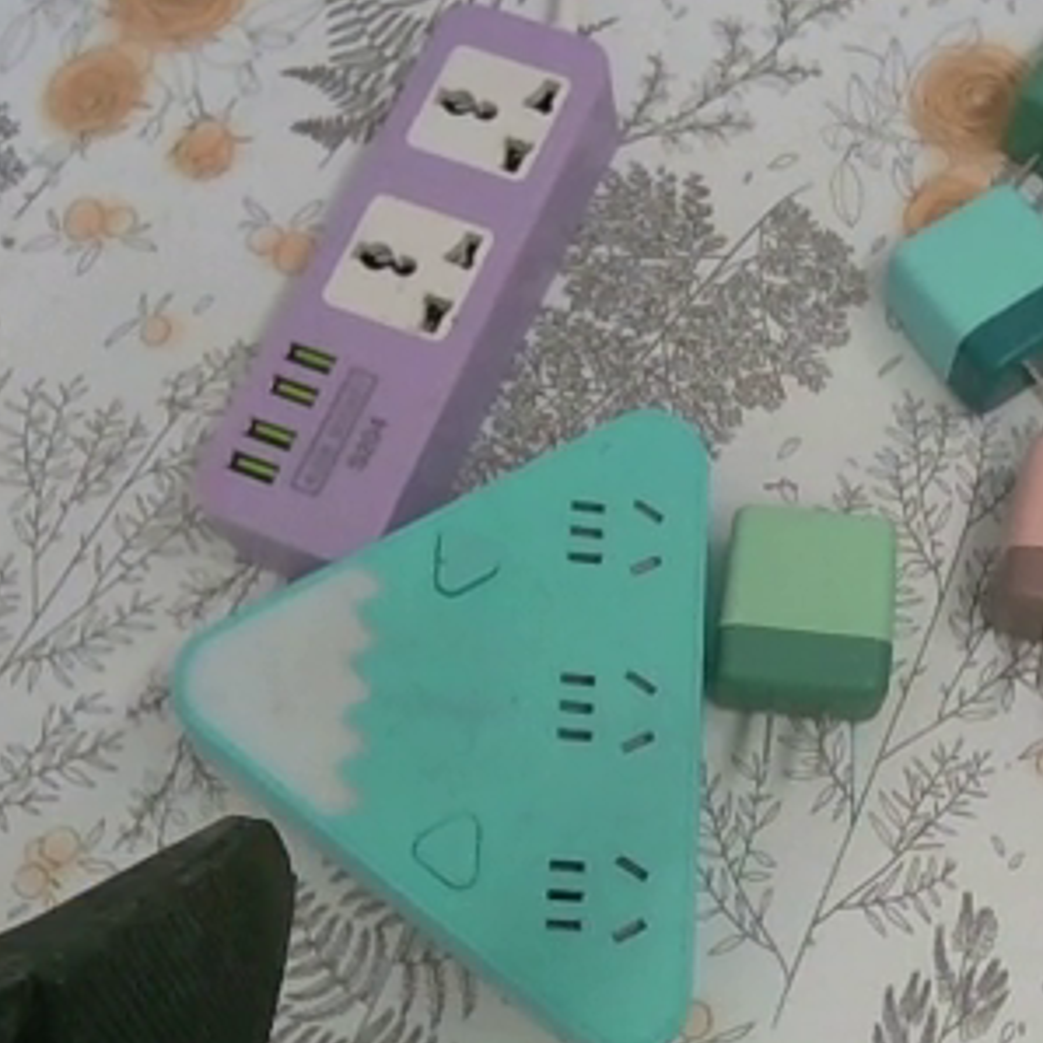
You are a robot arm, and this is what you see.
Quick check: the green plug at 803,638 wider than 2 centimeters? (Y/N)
Y
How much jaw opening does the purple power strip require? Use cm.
5.5
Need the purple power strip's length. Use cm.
16.2
